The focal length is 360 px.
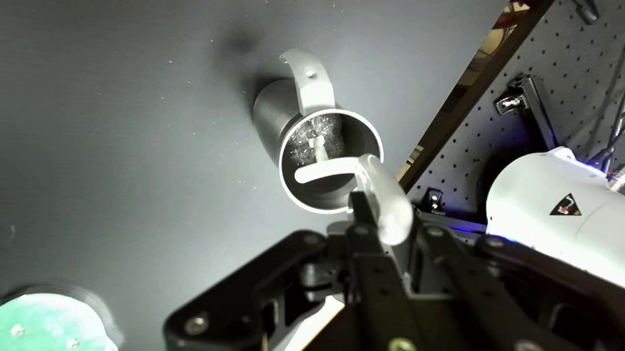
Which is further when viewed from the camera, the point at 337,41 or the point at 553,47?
the point at 553,47

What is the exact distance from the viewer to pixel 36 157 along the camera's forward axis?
17.26 inches

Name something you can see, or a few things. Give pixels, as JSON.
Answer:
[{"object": "flask", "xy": [273, 112]}]

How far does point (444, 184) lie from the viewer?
57.8 centimetres

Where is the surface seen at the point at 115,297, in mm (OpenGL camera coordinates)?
(-290, -175, -524)

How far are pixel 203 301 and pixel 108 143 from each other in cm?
43.5

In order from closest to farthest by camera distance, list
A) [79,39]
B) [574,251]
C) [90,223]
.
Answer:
[79,39], [574,251], [90,223]

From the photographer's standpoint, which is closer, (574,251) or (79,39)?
(79,39)

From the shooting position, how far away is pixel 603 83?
1.895 feet

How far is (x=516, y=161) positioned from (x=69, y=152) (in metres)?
0.622

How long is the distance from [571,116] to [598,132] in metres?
0.071

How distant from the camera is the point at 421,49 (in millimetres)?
497

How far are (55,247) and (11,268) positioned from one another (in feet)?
0.205

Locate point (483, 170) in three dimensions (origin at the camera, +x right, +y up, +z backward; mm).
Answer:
(275, 12, -584)

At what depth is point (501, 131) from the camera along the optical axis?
1.859 ft

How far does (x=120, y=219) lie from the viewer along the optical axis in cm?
48.7

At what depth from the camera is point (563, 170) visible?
50.1cm

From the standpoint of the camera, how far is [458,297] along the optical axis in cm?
9.1
